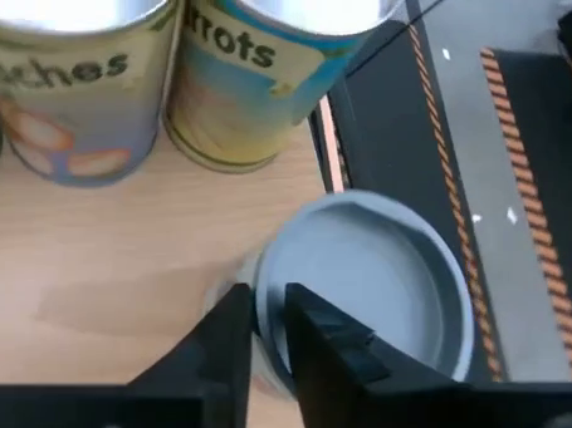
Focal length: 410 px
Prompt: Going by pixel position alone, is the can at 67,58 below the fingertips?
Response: No.

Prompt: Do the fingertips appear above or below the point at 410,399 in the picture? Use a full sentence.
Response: The fingertips appear above the point at 410,399 in the picture.

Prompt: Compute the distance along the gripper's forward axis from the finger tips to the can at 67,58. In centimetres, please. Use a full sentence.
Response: Counting only the direction the gripper points, the can at 67,58 is ahead of the jaw tips by 1.3 cm.

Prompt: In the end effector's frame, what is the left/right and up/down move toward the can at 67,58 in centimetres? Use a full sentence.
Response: The gripper is lined up with the can at 67,58 once it moves 5.2 cm left and 6.0 cm up.

